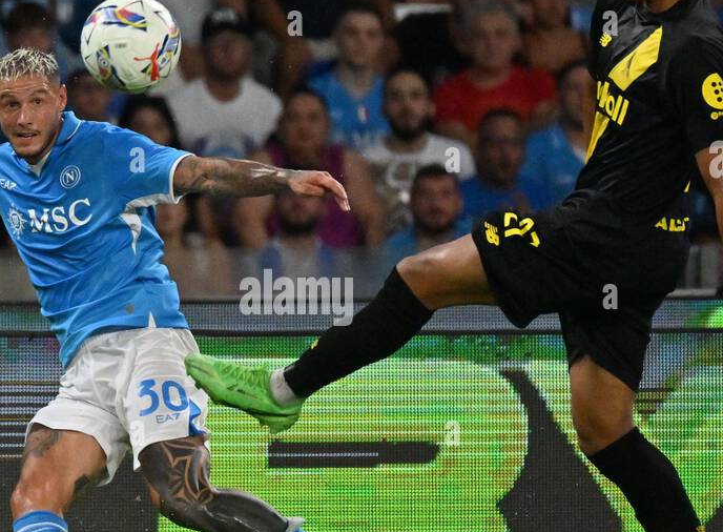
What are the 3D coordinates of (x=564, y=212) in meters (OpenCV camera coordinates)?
(0.61, -0.16, 6.29)

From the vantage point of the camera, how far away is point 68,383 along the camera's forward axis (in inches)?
263

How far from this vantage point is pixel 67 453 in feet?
21.3

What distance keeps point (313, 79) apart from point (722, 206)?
5533mm

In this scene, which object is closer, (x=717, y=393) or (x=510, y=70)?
(x=717, y=393)

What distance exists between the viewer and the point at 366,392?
7.68 metres

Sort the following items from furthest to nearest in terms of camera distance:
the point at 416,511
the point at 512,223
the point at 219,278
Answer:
the point at 219,278 → the point at 416,511 → the point at 512,223

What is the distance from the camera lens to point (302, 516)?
24.9 feet

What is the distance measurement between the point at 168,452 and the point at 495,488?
1548mm

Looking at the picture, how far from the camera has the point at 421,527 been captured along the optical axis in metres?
7.61

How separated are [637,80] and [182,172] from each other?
141 centimetres

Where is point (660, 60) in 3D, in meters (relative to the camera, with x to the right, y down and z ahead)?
(0.88, -0.61, 6.23)

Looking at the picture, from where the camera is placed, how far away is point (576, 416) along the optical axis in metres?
6.54

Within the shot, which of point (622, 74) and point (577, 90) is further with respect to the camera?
point (577, 90)

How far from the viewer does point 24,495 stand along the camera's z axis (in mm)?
6436

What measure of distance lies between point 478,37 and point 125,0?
4935mm

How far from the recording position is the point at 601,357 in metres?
6.43

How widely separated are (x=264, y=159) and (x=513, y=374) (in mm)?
3398

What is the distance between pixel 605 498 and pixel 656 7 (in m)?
2.08

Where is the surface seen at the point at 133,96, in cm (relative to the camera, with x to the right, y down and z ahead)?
(-118, -88, 1085)

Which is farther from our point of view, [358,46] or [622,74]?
[358,46]

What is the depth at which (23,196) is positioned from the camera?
260 inches

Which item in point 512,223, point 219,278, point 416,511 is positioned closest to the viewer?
point 512,223
